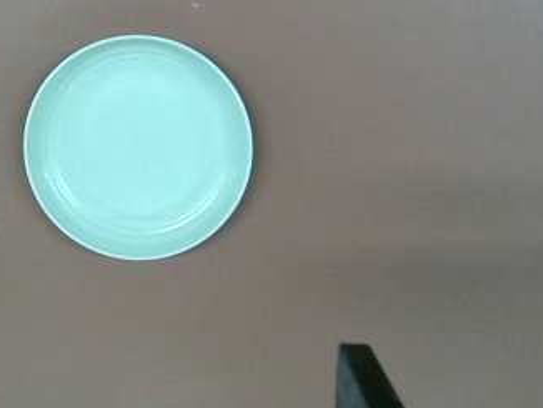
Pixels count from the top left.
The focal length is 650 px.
Does the blue plate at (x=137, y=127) lie closer than 30 centimeters to the tips of the claw?
Answer: no
